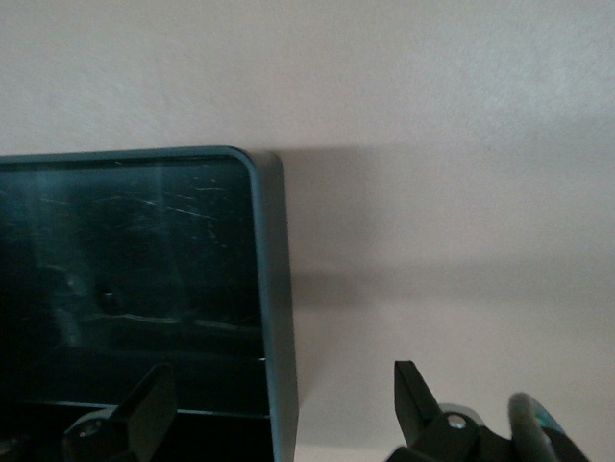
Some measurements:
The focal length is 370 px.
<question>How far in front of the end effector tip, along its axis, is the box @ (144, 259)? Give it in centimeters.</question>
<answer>That'd be 12.4 cm.</answer>
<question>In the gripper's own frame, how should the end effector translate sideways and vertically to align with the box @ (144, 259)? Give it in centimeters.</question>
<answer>In the tool frame, pointing the fingers straight at the box @ (144, 259) calls for a shift of 11.4 cm to the left and 2.5 cm up.</answer>
